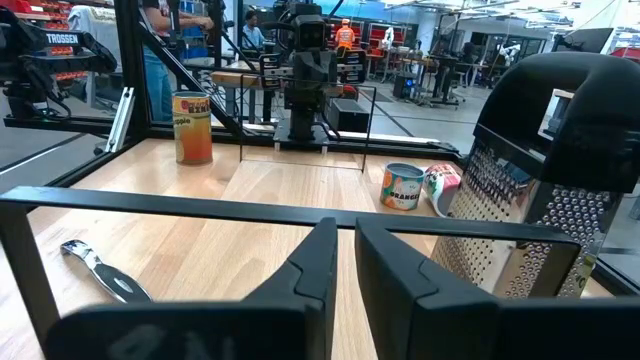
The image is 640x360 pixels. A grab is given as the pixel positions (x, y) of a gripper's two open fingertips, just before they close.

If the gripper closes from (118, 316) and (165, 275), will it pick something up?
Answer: No

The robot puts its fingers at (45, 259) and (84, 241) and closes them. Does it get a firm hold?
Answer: No

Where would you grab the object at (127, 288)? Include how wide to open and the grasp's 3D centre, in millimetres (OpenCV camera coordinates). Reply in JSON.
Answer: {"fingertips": [[78, 286], [119, 265]], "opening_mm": 38, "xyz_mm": [-215, 94, 316]}

